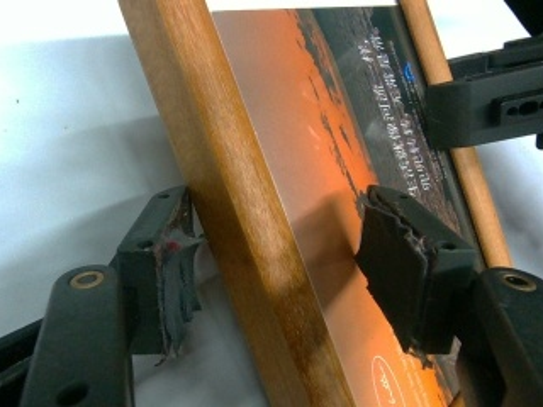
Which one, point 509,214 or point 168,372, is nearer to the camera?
point 168,372

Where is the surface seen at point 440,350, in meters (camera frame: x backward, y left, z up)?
(-0.079, -0.035, -0.031)

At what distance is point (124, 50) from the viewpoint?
13.9 centimetres

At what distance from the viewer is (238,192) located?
0.07m

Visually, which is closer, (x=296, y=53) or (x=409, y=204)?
(x=409, y=204)

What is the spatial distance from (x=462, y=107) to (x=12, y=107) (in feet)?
0.49

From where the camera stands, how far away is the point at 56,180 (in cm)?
10.7

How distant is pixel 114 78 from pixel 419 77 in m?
0.12

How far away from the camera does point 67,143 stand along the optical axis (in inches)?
4.46

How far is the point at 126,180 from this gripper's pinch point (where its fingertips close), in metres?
0.05

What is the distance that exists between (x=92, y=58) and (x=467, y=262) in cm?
13.4

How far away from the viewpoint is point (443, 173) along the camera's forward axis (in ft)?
0.48

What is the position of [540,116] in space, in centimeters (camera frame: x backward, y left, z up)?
(-13.3, -9.2, 3.0)

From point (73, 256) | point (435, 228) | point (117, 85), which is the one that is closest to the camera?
point (435, 228)

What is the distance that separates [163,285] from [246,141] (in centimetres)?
3.3

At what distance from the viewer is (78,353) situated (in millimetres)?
49

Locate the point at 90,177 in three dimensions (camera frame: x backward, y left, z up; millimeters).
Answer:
(-113, 58, 8)

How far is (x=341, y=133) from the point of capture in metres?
0.12

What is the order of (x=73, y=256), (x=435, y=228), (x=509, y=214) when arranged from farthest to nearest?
1. (x=509, y=214)
2. (x=73, y=256)
3. (x=435, y=228)

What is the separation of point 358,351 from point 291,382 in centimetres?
2.4

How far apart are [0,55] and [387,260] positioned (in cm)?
13.3

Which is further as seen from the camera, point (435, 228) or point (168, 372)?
point (168, 372)

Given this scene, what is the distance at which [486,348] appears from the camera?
0.07 m

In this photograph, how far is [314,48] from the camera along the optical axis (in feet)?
0.37

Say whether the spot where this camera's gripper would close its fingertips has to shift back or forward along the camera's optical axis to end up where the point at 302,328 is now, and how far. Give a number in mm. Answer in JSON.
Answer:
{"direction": "back", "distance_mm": 26}

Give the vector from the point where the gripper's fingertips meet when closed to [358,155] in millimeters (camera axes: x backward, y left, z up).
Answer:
(-4, -26, 23)

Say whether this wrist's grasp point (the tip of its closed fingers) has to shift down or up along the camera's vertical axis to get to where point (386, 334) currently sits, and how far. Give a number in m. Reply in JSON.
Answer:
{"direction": "down", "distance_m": 0.030}
